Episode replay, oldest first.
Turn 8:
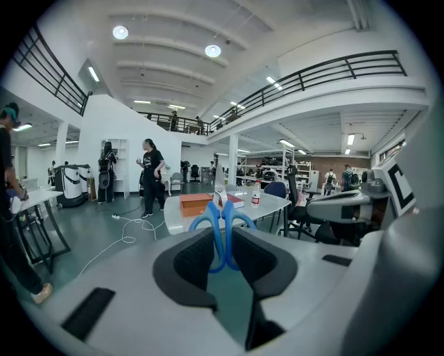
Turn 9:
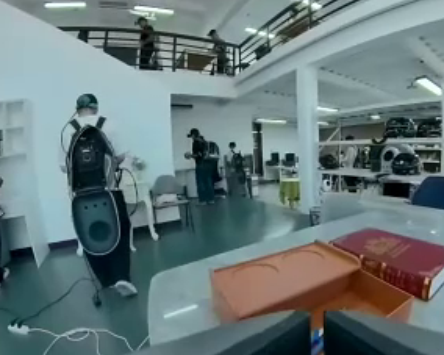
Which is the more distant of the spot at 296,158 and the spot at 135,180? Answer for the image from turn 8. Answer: The spot at 296,158
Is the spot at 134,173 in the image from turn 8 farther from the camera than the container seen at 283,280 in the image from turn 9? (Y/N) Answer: Y
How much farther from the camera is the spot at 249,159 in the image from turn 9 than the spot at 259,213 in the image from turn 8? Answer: 5.14 metres
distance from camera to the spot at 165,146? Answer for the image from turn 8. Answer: 3.35 metres
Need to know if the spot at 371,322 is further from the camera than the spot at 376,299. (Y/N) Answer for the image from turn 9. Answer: N
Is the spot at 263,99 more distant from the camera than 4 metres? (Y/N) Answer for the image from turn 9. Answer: Y
